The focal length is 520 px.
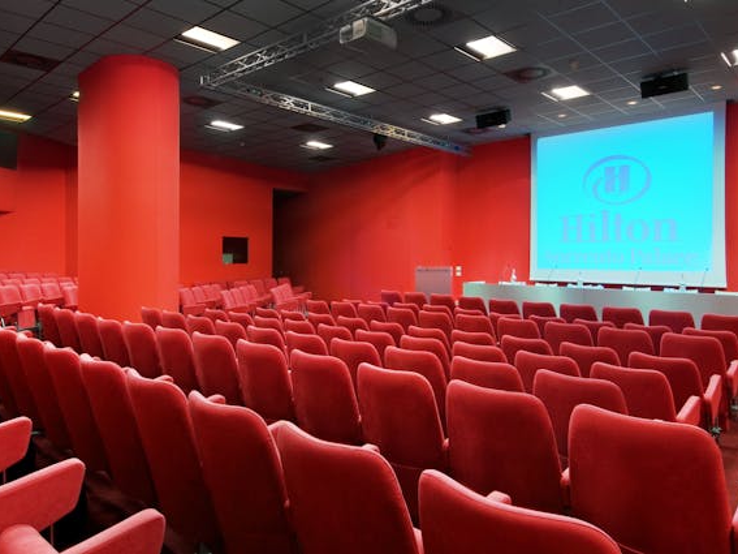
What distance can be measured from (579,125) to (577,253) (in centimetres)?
266

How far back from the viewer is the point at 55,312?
5.78 meters

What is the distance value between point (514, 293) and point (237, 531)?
343 inches

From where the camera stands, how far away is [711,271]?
30.6ft

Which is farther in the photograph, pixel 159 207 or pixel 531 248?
pixel 531 248

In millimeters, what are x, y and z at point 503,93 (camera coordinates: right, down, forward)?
(2287, -3129, 8851)

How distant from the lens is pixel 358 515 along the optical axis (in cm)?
144

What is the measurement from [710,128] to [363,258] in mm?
8643

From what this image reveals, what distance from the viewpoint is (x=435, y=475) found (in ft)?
4.08

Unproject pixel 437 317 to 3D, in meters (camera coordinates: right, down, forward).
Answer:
(0.79, 0.46, 5.95)

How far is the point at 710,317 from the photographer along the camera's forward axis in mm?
5696

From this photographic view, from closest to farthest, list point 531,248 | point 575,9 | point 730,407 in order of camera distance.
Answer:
1. point 730,407
2. point 575,9
3. point 531,248

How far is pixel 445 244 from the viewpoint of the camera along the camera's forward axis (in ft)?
42.5

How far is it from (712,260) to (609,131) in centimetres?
321

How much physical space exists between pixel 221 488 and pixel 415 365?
1643mm

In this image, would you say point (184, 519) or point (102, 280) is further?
point (102, 280)

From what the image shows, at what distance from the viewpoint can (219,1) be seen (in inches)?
226

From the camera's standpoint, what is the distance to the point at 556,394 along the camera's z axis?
2653 millimetres

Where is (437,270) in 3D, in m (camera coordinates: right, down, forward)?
(1.54, -0.14, 11.56)

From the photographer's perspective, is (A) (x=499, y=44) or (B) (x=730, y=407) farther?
(A) (x=499, y=44)

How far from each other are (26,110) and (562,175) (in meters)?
11.1

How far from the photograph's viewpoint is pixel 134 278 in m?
7.26

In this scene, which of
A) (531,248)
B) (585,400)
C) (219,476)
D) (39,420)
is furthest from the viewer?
(531,248)
